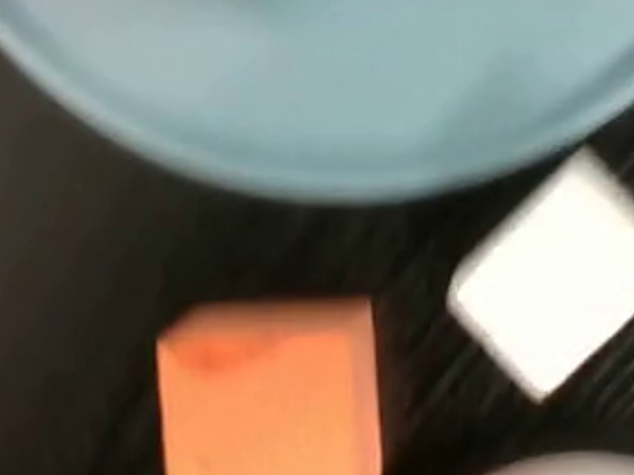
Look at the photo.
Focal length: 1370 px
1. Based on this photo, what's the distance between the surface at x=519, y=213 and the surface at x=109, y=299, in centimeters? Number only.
9.4
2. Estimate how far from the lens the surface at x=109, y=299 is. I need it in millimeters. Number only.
299
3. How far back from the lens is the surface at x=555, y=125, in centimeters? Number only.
27.6
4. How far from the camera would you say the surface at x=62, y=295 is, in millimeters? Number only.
300
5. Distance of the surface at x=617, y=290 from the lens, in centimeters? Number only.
25.4
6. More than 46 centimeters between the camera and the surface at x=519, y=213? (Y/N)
N.
